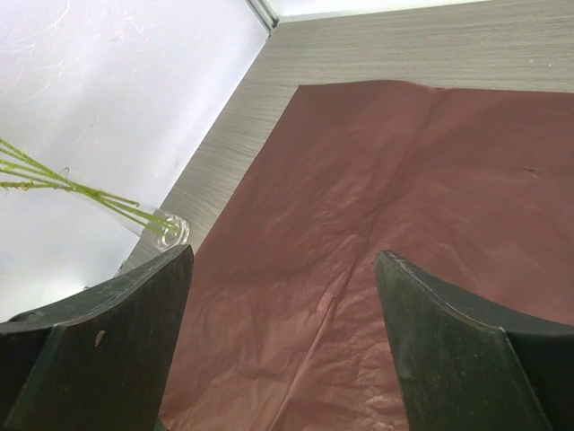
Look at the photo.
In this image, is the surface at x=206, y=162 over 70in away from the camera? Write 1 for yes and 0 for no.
0

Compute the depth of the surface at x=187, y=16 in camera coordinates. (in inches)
27.8

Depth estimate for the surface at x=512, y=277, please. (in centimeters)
31.9

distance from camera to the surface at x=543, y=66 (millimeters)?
398

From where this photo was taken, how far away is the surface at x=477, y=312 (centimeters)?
8.0

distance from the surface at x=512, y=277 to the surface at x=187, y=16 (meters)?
0.728

